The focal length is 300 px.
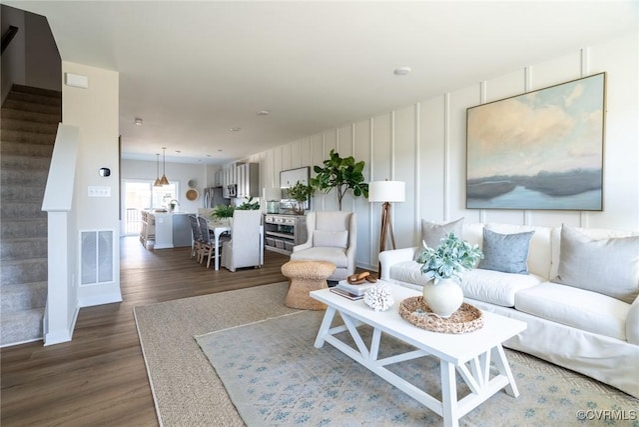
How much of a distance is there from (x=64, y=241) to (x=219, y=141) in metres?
5.00

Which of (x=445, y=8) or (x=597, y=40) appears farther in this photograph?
(x=597, y=40)

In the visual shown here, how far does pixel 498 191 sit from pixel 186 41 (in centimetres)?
348

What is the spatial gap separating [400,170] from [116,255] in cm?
381

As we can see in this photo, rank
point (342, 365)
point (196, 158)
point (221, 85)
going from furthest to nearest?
point (196, 158), point (221, 85), point (342, 365)

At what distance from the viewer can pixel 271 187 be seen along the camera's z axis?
26.3 ft

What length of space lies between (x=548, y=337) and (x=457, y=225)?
1.38m

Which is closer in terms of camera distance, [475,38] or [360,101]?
[475,38]

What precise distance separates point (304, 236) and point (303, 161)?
1720 millimetres

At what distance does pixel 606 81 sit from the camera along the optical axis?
8.64 ft

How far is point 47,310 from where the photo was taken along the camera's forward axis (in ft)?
8.02

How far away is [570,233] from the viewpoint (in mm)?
2453

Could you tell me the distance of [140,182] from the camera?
10.4 metres

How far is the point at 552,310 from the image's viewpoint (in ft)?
6.83

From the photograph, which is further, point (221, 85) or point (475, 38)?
point (221, 85)

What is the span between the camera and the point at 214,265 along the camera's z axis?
216 inches

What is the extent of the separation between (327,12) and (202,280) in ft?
12.2

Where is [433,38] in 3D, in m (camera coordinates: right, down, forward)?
(0.99, -1.51, 2.61)

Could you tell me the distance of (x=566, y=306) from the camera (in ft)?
6.65

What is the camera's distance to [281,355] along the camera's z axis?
87.1 inches

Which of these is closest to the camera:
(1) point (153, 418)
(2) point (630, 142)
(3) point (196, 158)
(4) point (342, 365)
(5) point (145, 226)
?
(1) point (153, 418)

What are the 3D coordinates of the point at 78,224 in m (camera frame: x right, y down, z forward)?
(-2.54, 0.12, 3.18)

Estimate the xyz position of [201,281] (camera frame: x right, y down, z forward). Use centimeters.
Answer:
(-169, 97, 432)
